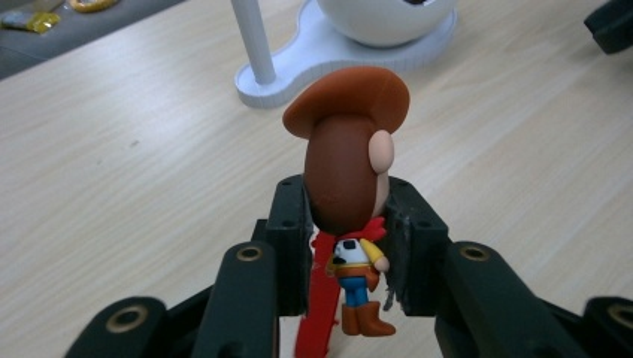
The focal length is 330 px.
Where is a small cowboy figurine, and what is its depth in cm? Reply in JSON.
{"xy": [357, 264], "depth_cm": 8.8}
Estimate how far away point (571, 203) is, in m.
0.219
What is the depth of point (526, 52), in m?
0.309
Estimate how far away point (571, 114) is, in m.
0.262
